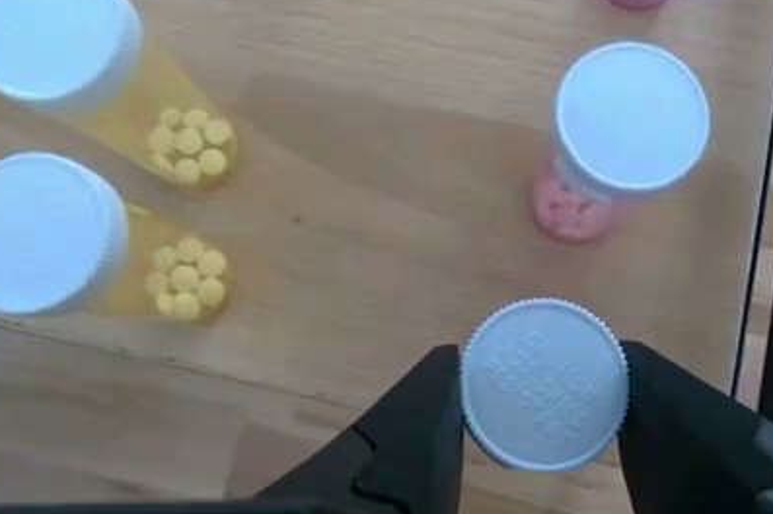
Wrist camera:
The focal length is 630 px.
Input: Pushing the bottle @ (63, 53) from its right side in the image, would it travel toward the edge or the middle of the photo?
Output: the edge
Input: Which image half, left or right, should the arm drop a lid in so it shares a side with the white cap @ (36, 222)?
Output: left
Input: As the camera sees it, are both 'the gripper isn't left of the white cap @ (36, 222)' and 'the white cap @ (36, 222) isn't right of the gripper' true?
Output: yes
